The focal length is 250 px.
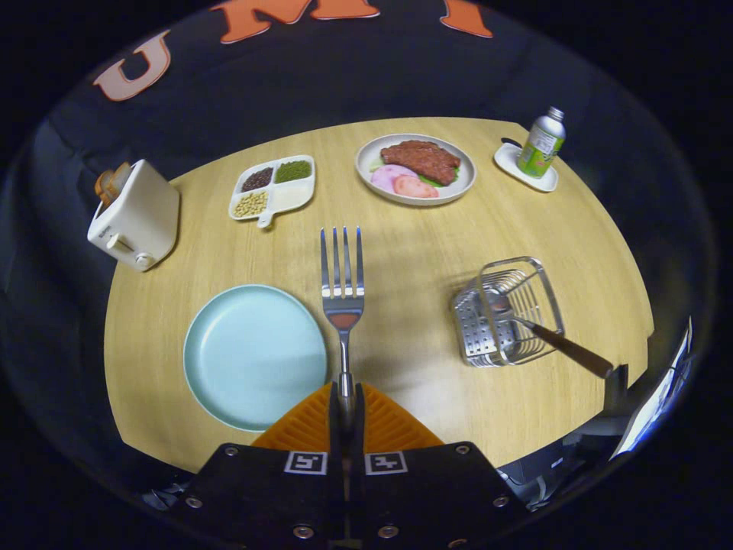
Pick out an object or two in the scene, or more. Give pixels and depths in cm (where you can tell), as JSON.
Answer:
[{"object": "small white dish", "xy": [510, 164], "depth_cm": 41.1}, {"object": "metal bottle", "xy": [541, 143]}, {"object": "divided snack tray", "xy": [299, 196], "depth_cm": 38.8}, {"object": "white toaster", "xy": [134, 216]}, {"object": "pale blue plate", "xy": [243, 356], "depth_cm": 28.4}, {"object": "wire cutlery holder", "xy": [508, 311]}]

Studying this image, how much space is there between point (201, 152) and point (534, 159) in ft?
2.88

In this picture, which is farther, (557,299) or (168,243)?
(168,243)

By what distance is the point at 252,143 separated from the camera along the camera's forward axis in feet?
1.91

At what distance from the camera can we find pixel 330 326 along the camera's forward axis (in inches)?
12.05

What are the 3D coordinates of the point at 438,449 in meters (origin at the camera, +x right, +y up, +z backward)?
(0.026, -0.066, -0.061)

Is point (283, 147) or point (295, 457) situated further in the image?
point (283, 147)

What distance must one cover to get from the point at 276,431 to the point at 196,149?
849mm

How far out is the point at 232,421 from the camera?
22.8 centimetres

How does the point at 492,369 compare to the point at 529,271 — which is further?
the point at 529,271

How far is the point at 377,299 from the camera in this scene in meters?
0.31

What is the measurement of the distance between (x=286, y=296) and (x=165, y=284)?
0.929 feet

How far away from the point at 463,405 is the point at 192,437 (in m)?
0.40

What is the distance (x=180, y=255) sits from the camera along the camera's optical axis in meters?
0.38

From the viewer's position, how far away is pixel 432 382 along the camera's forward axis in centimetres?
26.2

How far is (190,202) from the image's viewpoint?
0.45 meters

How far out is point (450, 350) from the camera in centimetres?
27.7

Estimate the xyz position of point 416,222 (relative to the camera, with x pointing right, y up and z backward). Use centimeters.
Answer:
(7.4, 8.8, -35.6)
